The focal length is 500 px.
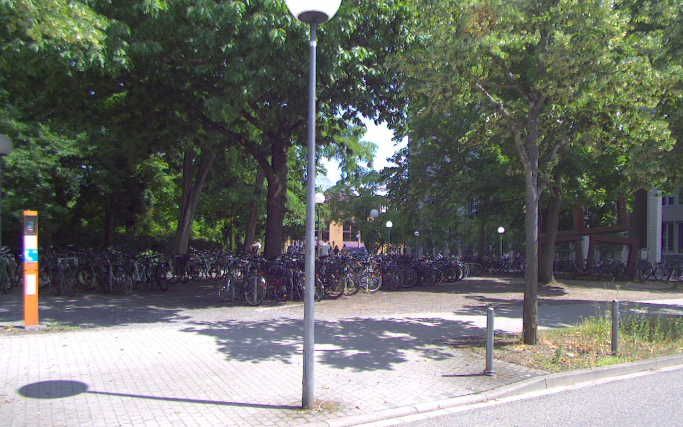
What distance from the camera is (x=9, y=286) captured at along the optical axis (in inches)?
481

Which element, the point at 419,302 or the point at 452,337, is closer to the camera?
the point at 452,337

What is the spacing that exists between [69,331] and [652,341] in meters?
9.04

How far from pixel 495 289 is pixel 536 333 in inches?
305

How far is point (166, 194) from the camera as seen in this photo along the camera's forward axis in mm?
36055

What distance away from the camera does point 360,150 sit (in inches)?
1214

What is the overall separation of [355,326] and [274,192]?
8.89 m

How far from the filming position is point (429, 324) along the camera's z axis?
884 centimetres

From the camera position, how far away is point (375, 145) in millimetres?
33913

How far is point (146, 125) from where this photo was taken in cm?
1551

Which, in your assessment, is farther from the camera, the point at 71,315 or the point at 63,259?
the point at 63,259

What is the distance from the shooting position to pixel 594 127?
9.82 metres

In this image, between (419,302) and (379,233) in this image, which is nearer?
(419,302)

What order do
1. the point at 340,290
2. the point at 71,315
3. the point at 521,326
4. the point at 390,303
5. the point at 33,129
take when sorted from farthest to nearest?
the point at 33,129 > the point at 340,290 > the point at 390,303 > the point at 71,315 > the point at 521,326

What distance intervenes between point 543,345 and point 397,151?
2831 cm

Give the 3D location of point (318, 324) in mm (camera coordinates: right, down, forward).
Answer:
(-406, 1830, 8424)

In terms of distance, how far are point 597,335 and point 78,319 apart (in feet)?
27.8

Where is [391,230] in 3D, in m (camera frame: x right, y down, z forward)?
(6.78, 2.20, 68.16)

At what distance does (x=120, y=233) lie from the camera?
1216 inches

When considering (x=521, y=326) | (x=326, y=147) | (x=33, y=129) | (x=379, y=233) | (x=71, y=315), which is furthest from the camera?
(x=379, y=233)

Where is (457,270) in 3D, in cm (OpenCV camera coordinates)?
(545, 260, 2332)

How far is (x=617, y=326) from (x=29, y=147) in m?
21.8

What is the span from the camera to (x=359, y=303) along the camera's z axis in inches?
448
